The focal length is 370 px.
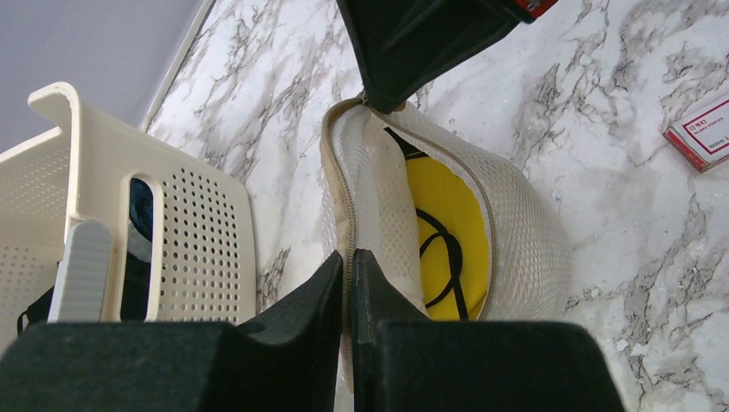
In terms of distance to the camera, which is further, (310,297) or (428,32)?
(428,32)

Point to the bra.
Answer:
(447, 215)

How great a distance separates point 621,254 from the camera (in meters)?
0.271

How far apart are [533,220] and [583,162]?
12.4 centimetres

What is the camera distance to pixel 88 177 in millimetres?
246

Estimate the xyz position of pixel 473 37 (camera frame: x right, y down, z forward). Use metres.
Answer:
(0.037, -0.062, 0.131)

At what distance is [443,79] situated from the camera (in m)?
0.366

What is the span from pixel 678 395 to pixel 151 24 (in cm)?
71.0

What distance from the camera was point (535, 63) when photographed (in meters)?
0.332

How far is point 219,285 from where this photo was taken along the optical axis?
33.8 centimetres

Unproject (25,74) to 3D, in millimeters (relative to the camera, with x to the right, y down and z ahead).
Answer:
(-412, -165, 444)

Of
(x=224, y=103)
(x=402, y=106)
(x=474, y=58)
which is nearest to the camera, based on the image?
(x=402, y=106)

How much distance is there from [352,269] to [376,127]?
91 mm

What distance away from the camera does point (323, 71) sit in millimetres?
433

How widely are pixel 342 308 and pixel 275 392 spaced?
2.51 inches

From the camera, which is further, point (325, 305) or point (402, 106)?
point (402, 106)

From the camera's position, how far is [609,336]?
10.32 inches

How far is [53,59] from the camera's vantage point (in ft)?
1.508
